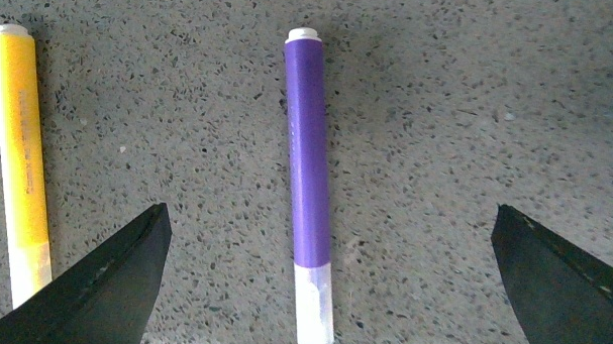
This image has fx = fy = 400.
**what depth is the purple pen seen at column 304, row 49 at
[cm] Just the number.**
16.0

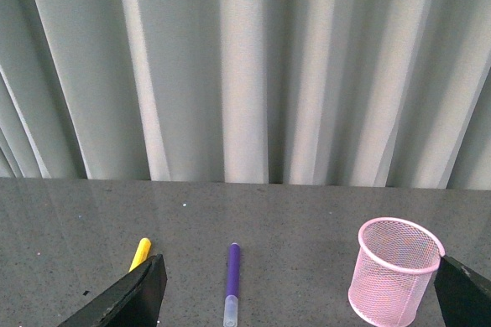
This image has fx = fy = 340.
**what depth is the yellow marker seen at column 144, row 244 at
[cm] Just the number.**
47.1

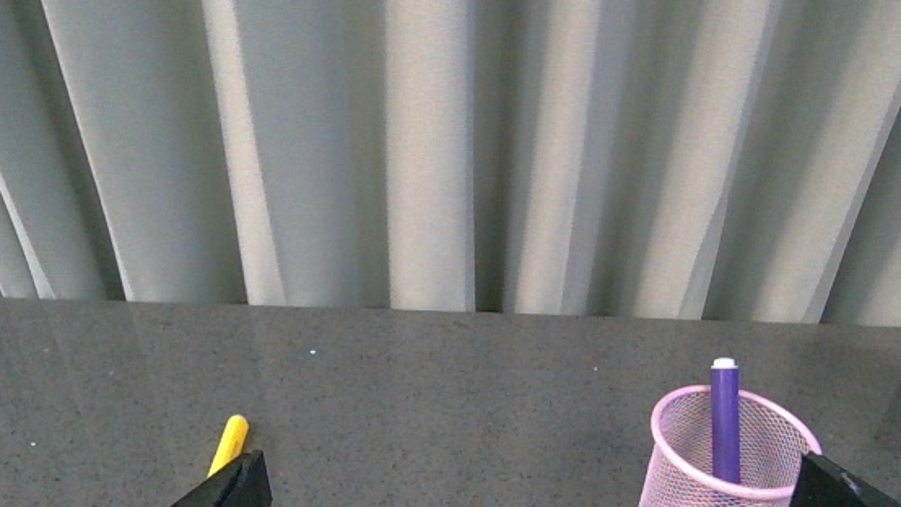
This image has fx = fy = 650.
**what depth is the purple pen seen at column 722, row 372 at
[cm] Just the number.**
37.0

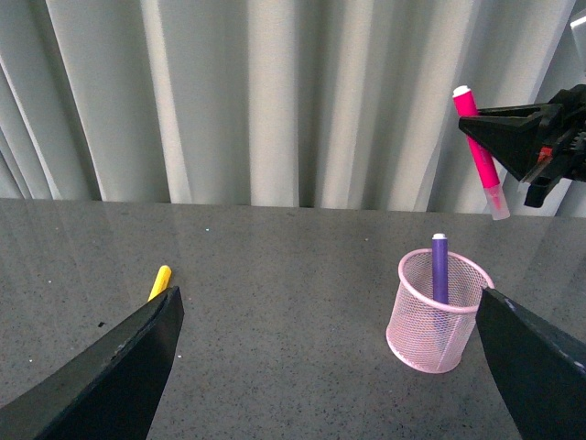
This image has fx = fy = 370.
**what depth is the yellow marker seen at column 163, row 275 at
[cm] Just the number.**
46.6

